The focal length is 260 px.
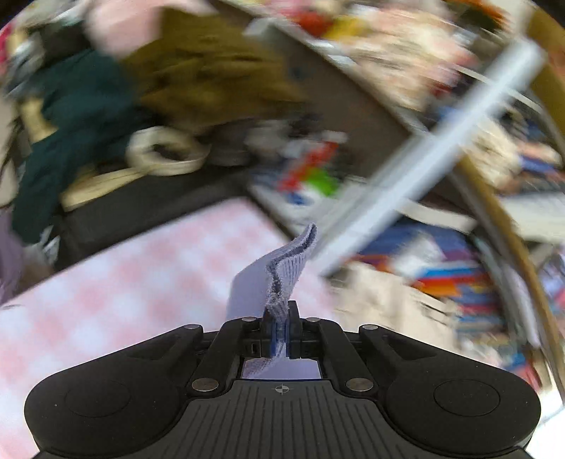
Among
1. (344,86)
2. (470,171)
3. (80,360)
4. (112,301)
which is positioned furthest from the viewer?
(344,86)

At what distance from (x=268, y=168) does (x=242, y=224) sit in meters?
0.211

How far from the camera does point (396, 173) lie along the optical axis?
1.206 ft

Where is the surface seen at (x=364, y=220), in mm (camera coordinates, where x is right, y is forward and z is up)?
(130, 408, 36)

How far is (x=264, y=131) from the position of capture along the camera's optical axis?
516mm

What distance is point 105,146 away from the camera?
252 millimetres

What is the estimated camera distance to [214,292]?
28.9 centimetres

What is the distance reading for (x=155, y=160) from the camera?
0.289 metres

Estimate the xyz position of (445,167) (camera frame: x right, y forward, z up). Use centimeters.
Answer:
(32.3, 43.8, 15.1)

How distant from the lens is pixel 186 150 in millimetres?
321

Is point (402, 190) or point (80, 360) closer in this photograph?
point (80, 360)

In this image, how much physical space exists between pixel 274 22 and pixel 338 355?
1.911 feet

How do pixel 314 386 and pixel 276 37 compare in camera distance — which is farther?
pixel 276 37

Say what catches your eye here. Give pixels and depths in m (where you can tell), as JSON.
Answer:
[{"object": "lilac sleeve", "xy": [283, 279]}, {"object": "desk", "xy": [141, 282], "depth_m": 0.232}]

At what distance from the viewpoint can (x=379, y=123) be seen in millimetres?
574

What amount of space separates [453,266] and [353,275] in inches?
9.52

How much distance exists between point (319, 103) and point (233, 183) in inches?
14.98

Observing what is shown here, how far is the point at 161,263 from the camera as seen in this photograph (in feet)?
0.863
